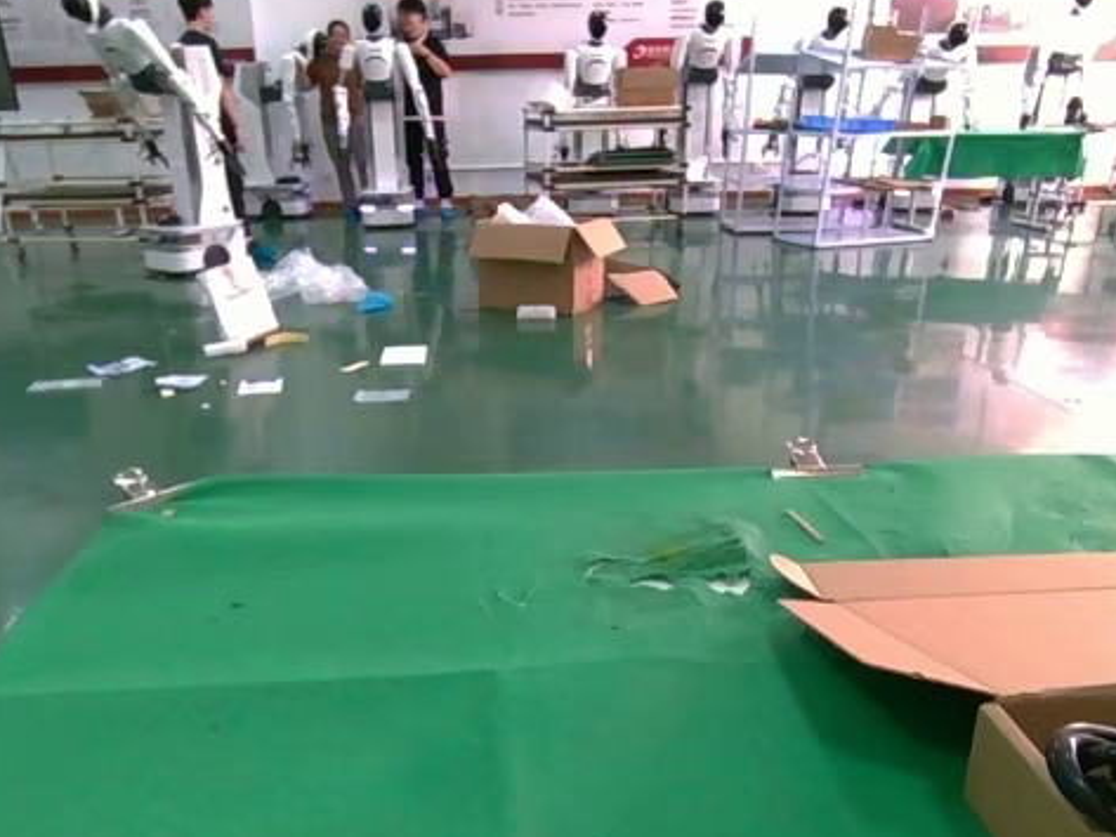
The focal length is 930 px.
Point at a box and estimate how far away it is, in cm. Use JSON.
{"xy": [645, 88], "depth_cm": 494.9}
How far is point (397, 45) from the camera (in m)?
5.035
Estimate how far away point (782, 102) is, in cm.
493.0
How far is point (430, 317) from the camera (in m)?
3.914
